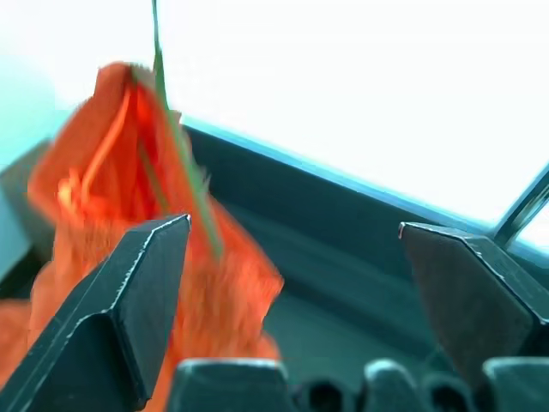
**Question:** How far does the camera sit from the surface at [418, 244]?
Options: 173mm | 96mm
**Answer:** 96mm

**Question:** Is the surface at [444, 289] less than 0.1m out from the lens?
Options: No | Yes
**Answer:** Yes

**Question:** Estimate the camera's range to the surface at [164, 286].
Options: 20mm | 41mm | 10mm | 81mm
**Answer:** 81mm

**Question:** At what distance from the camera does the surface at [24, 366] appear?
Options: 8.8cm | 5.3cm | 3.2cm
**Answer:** 5.3cm

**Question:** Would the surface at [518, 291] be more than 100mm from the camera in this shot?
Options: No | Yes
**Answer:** No

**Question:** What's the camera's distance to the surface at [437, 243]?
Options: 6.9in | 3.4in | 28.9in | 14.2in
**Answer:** 3.4in

